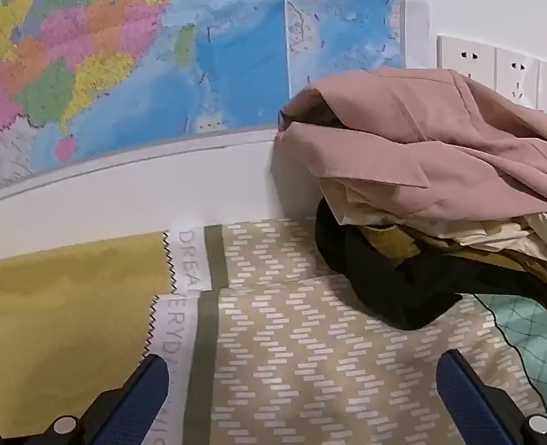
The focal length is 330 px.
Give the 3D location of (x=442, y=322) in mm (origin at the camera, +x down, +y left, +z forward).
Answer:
(94, -163, 282)

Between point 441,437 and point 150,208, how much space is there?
0.392 metres

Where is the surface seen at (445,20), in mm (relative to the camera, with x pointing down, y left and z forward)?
(-252, -197, 308)

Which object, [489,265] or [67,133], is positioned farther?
[67,133]

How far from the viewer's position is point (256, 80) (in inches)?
13.47

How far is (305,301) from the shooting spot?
331 mm

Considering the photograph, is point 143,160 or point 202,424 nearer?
point 202,424

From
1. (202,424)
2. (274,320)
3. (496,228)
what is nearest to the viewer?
(202,424)

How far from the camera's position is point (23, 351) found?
0.287 m

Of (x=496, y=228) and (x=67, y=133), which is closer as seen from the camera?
(x=496, y=228)

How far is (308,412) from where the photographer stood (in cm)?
22.4

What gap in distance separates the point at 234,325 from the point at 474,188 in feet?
0.838

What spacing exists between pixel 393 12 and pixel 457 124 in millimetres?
163

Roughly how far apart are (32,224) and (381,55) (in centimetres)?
51.3

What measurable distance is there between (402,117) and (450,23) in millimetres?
197

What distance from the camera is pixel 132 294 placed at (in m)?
0.365

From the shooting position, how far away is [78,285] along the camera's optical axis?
0.402 meters

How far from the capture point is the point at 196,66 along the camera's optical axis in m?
0.332

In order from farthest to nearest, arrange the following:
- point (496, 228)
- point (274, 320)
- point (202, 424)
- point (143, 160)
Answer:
point (143, 160) → point (274, 320) → point (496, 228) → point (202, 424)

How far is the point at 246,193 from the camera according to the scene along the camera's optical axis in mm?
397

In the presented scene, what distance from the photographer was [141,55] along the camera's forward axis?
32.0 centimetres

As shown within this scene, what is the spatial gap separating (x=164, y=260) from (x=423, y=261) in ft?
0.988

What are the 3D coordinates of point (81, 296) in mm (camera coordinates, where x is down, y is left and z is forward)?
(92, 264, 392)
